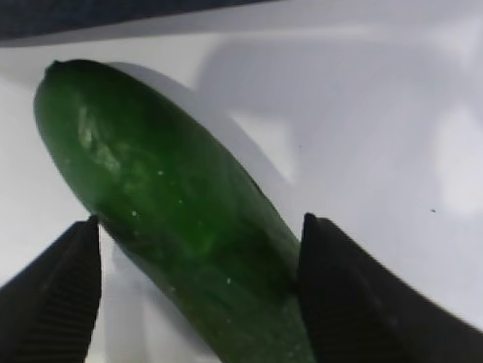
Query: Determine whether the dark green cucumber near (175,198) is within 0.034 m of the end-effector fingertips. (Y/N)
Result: Y
